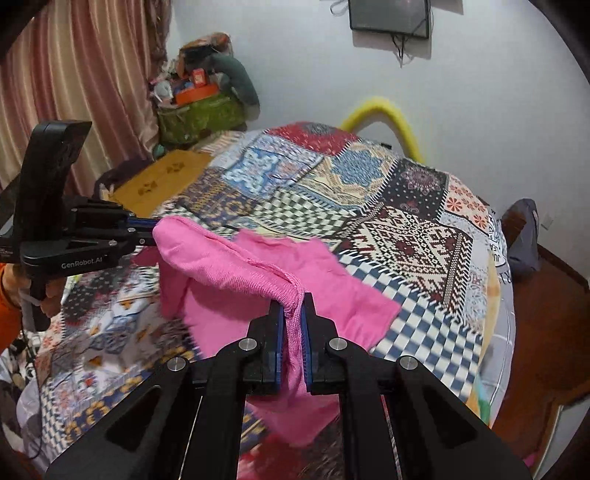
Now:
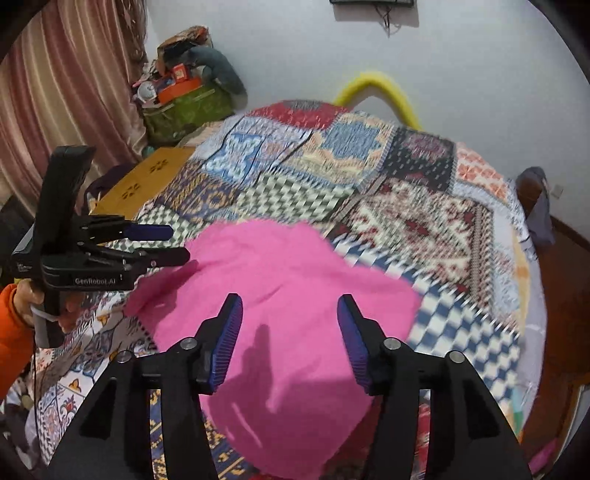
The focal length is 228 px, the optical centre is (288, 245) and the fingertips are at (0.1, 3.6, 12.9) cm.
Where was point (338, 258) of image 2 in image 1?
[342, 267]
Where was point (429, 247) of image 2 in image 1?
[413, 264]
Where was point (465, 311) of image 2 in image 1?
[437, 313]
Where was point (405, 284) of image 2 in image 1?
[391, 289]
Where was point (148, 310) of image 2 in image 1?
[179, 298]
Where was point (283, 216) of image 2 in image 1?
[297, 230]
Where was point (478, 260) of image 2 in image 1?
[454, 276]
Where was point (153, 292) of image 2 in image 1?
[182, 283]
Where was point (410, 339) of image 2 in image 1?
[392, 330]
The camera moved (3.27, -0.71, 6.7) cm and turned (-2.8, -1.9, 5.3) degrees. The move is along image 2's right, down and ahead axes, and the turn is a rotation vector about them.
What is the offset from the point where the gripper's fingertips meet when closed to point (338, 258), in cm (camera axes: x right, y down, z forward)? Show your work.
In image 1: (342, 267)
Lens distortion: too large to triangulate
Estimated depth ≈ 20.8 cm
Right of the camera = (x − centre x) × depth / focal length = (338 − 288) × 20.8 / 228 = 4.6 cm
Down from the camera = (y − centre y) × depth / focal length = (258 − 245) × 20.8 / 228 = 1.2 cm
From the fingertips = (right, down, depth) − fingertips = (4.6, 1.2, 20.8) − (0.1, 3.6, 12.9) = (4.5, -2.4, 7.9) cm
Would the fingertips close on that exact spot? no
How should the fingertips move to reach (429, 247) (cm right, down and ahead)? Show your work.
In image 1: (413, 264)
Lens distortion: too large to triangulate
Estimated depth ≈ 22.4 cm
Right of the camera ≈ 16.0 cm
Down from the camera ≈ 0.3 cm
From the fingertips = (right, down, depth) − fingertips = (16.0, 0.3, 22.4) − (0.1, 3.6, 12.9) = (15.9, -3.3, 9.5) cm
Would the fingertips close on that exact spot? no
